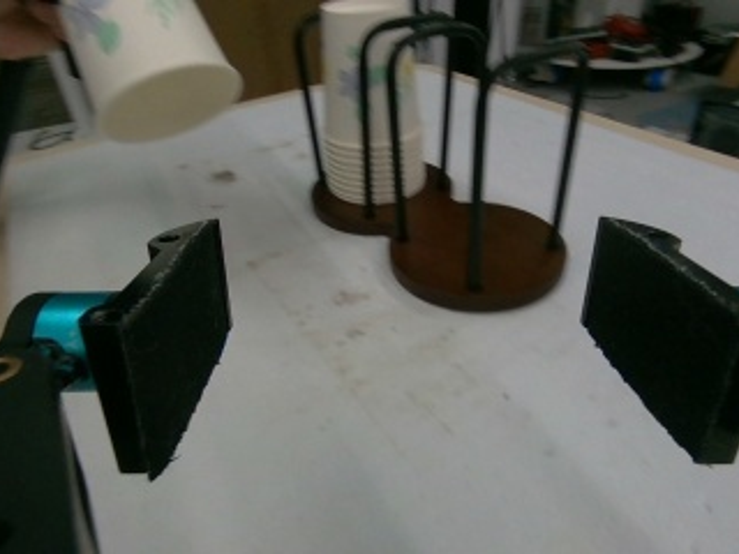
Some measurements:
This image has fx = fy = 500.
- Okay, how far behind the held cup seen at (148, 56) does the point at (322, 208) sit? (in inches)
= 6.1
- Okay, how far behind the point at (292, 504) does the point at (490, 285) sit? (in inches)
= 3.3
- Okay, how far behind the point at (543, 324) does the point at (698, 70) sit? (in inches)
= 89.6
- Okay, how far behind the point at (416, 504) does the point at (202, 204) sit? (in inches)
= 8.1
